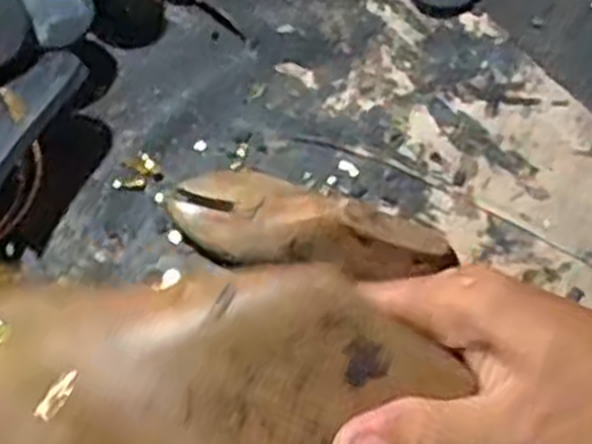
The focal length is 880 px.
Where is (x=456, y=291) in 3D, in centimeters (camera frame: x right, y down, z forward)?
(5.6, 2.4, 30.3)

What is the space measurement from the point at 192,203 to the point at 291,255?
0.10 m

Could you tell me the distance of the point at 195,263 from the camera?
2.329ft

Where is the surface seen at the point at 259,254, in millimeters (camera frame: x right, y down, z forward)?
(-27, 23, 677)

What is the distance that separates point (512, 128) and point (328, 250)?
20.8 centimetres

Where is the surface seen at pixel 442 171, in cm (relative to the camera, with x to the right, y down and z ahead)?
(12.3, -4.3, 73.5)

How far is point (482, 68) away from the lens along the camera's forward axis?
0.77 metres

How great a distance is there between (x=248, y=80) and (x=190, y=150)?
8.4 cm

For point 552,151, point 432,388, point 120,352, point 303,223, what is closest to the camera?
point 120,352

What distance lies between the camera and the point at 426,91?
0.77 meters

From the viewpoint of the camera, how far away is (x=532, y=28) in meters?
0.78

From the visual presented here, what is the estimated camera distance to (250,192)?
2.260ft

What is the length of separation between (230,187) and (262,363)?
0.44 m

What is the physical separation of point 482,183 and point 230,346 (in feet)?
1.63

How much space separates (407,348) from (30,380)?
11.3 centimetres

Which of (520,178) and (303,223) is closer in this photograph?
(303,223)

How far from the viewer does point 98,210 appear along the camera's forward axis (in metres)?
0.72

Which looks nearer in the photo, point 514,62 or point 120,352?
point 120,352

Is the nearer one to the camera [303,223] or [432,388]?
[432,388]

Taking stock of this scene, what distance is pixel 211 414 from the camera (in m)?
0.27

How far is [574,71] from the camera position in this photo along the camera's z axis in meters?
0.76

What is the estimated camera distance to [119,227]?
28.44 inches

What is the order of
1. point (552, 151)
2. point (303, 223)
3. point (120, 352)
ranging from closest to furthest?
1. point (120, 352)
2. point (303, 223)
3. point (552, 151)
